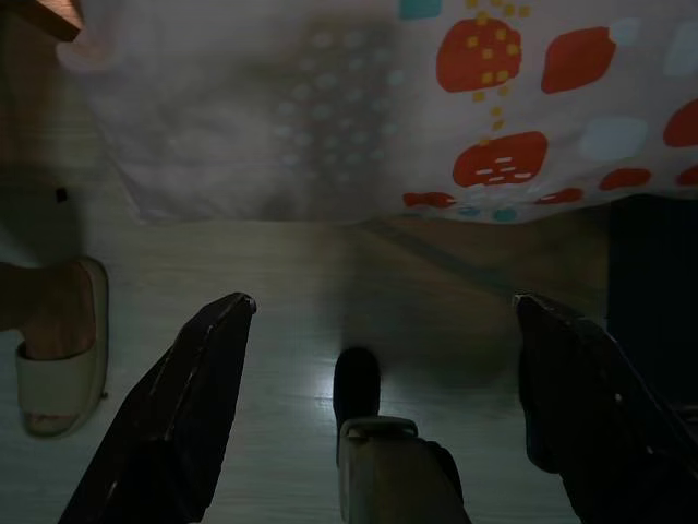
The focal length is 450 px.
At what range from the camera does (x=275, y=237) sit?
2.186 feet

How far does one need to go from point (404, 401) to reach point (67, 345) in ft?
1.674

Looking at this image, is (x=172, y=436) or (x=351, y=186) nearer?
(x=172, y=436)

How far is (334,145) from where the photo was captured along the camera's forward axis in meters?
0.206

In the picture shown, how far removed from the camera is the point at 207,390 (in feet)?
0.258

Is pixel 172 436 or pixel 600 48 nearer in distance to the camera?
pixel 172 436

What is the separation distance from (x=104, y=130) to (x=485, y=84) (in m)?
0.182

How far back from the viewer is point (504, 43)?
18.6 centimetres

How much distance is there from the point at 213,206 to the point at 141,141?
4.8 centimetres

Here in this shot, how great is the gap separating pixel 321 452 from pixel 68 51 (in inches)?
23.99

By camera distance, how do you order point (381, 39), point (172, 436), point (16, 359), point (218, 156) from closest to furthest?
point (172, 436) → point (381, 39) → point (218, 156) → point (16, 359)

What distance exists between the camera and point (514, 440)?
0.672 m

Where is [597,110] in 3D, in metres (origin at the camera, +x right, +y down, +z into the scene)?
(0.116, -0.071, 0.207)

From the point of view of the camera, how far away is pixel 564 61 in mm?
191

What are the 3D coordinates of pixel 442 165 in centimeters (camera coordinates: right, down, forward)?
(4.5, -4.8, 21.9)

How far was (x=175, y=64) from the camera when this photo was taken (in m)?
0.189

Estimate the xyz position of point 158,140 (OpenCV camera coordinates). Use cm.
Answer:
(-9.3, -5.8, 21.1)

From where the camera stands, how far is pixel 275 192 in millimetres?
229

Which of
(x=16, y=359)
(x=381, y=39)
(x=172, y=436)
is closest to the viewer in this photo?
(x=172, y=436)

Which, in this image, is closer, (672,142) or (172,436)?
(172,436)

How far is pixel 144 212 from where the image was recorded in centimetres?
25.6

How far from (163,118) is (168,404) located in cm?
17.1

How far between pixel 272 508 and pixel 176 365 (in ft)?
2.271
